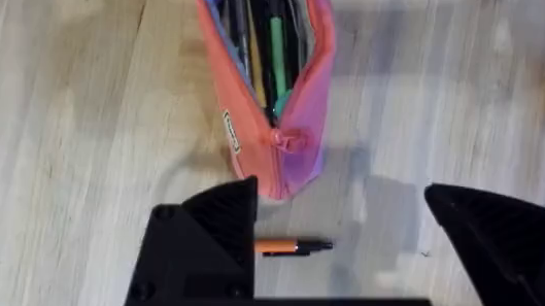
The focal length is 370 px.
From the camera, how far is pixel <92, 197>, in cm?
It's roughly 35.7 cm from the lens.
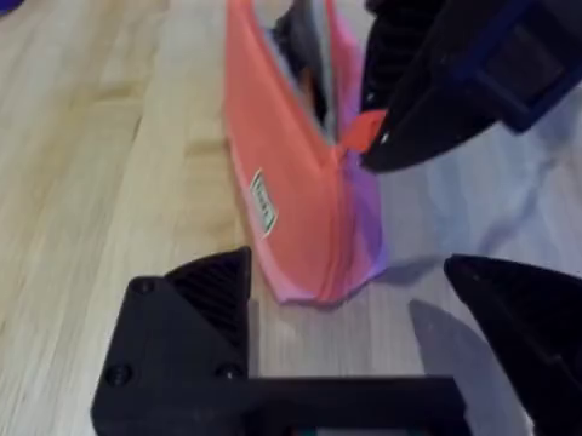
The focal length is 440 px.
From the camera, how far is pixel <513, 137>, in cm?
It's roughly 33.9 cm from the lens.
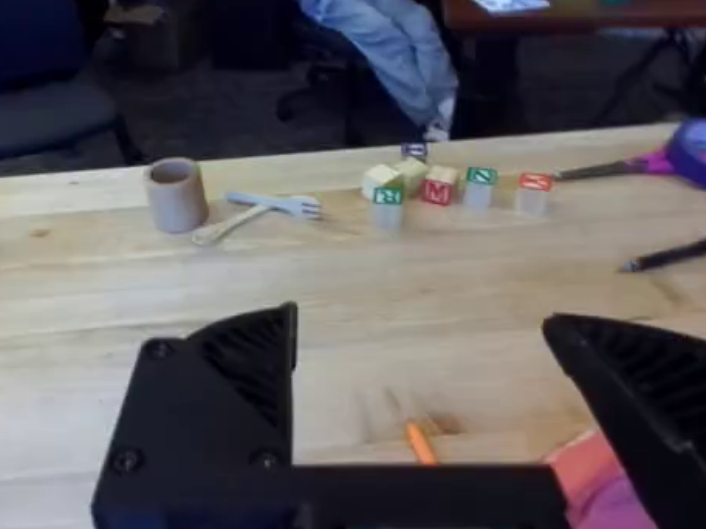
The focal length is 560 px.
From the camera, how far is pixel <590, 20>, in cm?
It's roughly 138.2 cm from the lens.
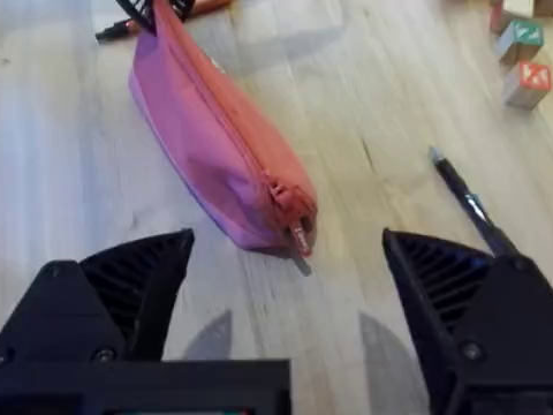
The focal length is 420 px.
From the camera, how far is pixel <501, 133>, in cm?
It's roughly 39.8 cm from the lens.
